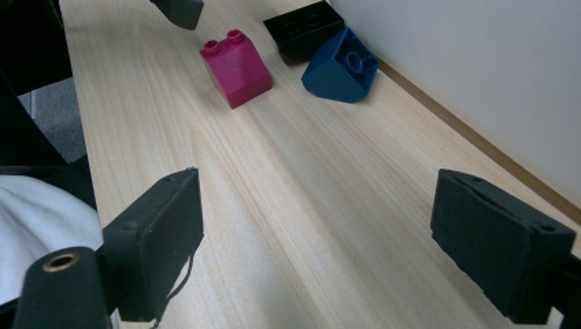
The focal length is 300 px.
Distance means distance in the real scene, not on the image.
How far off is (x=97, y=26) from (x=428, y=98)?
308 millimetres

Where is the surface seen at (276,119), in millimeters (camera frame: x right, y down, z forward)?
(-9, -28, 187)

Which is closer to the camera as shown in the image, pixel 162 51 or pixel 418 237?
pixel 418 237

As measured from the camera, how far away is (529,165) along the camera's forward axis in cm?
13.2

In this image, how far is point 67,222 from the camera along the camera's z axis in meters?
0.197

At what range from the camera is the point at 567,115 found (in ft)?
0.357

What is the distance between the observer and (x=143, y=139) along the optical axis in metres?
0.194

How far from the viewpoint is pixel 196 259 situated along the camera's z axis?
5.64 inches

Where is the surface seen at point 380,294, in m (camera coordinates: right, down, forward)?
(0.038, 0.054, 0.125)

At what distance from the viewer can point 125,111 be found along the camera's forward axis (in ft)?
0.695

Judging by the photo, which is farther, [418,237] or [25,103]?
[25,103]

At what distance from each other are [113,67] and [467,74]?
0.256 metres

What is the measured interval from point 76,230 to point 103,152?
0.054 m

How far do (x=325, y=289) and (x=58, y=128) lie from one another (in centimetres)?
143.3

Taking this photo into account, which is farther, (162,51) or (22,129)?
(22,129)

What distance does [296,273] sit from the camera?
0.134 metres

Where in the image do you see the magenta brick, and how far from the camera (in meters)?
(236, 66), 0.187 meters

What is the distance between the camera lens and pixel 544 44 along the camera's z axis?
10.4 cm
